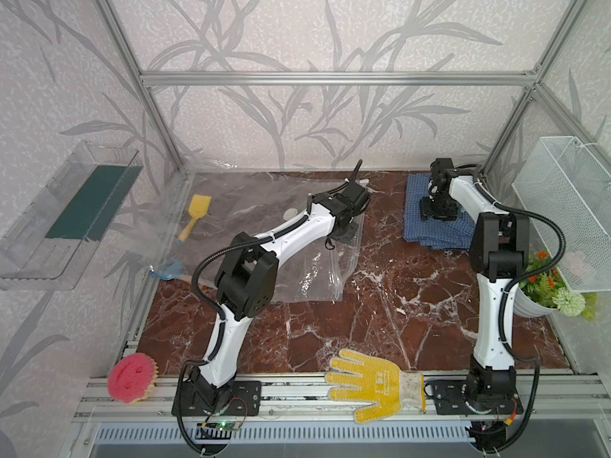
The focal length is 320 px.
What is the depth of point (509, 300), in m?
0.63
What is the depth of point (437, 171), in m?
0.92
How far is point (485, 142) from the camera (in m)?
1.17
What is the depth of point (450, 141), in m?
1.17
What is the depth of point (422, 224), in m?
1.04
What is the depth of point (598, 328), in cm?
78.0
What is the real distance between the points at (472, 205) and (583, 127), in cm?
41.4
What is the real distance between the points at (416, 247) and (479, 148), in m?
0.49
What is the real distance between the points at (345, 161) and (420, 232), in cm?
41.1
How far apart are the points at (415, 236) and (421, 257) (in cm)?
6.9
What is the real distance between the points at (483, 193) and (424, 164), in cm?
55.7
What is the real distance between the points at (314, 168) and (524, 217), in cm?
79.1
